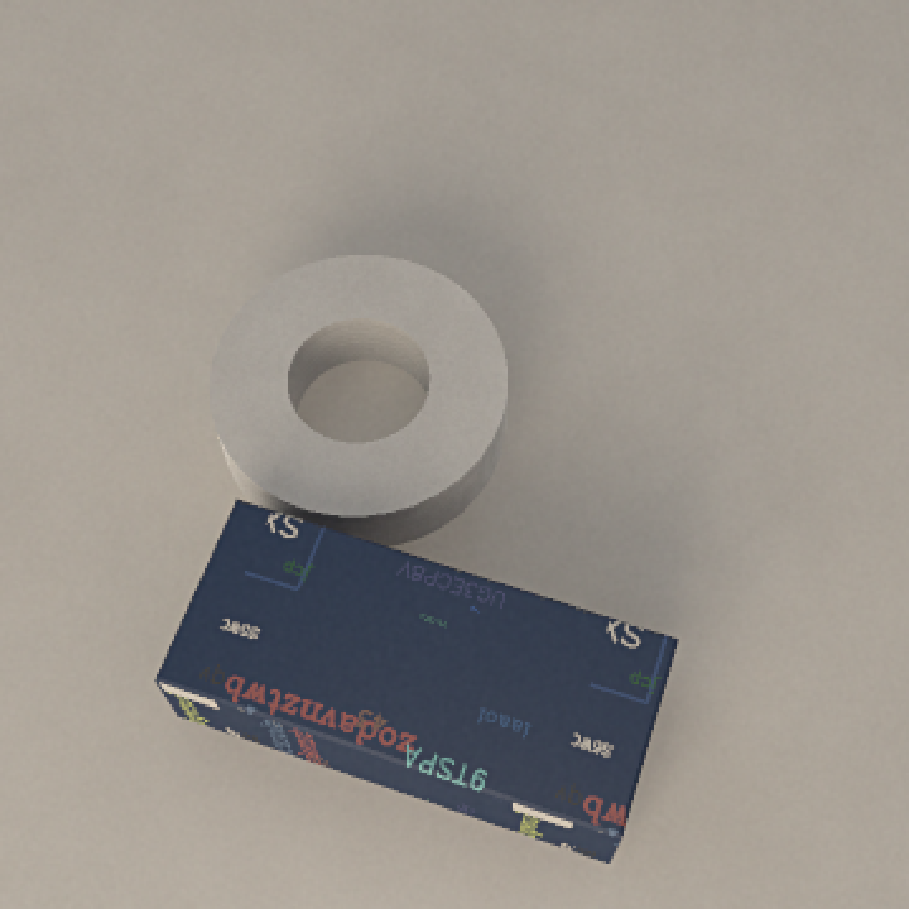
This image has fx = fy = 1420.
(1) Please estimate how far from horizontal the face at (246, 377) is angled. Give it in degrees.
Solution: 0
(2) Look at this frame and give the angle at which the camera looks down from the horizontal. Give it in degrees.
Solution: 64
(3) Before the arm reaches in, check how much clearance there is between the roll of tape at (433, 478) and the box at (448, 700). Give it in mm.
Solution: 5
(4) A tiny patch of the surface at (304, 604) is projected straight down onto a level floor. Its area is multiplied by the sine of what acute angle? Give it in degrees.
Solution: 90
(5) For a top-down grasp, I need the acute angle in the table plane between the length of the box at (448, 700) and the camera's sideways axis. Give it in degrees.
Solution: 19
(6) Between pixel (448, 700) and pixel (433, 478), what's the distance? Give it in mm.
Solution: 52
